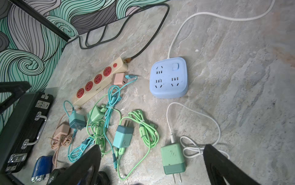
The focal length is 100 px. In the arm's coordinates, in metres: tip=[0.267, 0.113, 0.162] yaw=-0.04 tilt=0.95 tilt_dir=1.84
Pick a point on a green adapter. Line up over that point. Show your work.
Green adapter: at (173, 158)
Going straight down, the gripper lands at: (176, 145)
Error right in the image ≈ -0.008 m
Error up in the image ≈ -0.021 m
Image right, in the arm's axes = (cos(yaw), sin(yaw)) = (cos(-0.04), sin(-0.04)) = (0.999, -0.040)
Image up, in the arm's axes = (-sin(yaw), cos(yaw)) = (0.040, 0.999)
Move = error right × image right + error up × image up = -0.008 × (0.999, -0.040) + (-0.021) × (0.040, 0.999) = (-0.009, -0.021) m
Target = tip + move = (0.267, 0.113) + (-0.009, -0.021) = (0.258, 0.092) m
Length of the move = √((-0.009)² + (-0.021)²) = 0.023 m
Lined up to begin with (within 0.02 m)? 0.023 ≥ 0.02, so no
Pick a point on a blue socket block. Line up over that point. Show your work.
Blue socket block: at (169, 76)
Going straight down, the gripper lands at: (176, 145)
Error right in the image ≈ -0.002 m
Error up in the image ≈ 0.149 m
Image right, in the arm's axes = (cos(yaw), sin(yaw)) = (cos(-0.04), sin(-0.04)) = (0.999, -0.040)
Image up, in the arm's axes = (-sin(yaw), cos(yaw)) = (0.040, 0.999)
Move = error right × image right + error up × image up = -0.002 × (0.999, -0.040) + 0.149 × (0.040, 0.999) = (0.004, 0.149) m
Target = tip + move = (0.267, 0.113) + (0.004, 0.149) = (0.271, 0.262) m
Length of the move = √(0.004² + 0.149²) = 0.149 m
Lined up to begin with (within 0.02 m)? 0.149 ≥ 0.02, so no
